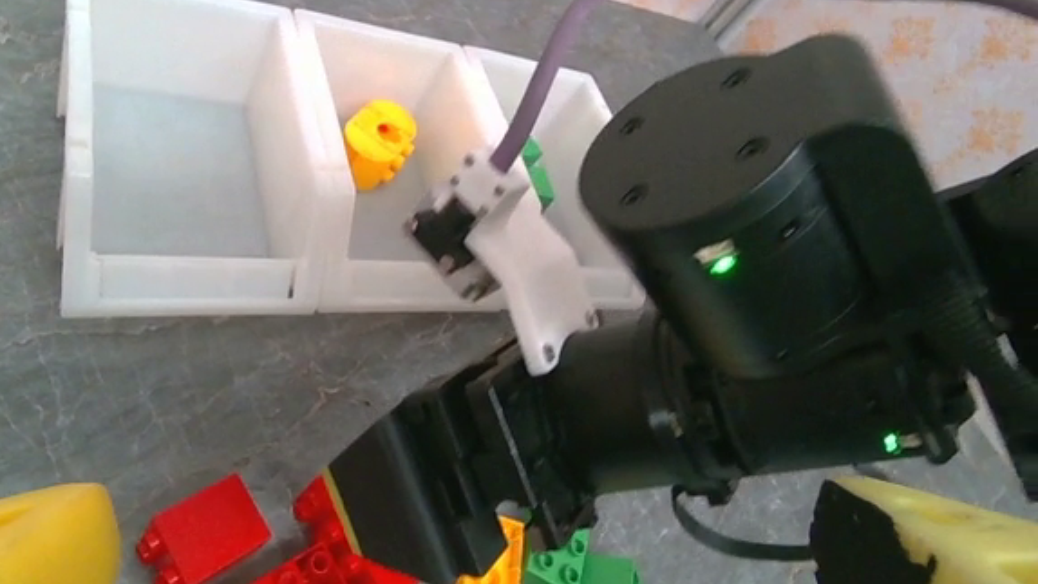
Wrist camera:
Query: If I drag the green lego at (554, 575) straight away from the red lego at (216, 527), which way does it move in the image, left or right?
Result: right
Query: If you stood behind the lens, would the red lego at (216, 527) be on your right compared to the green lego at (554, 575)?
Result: no
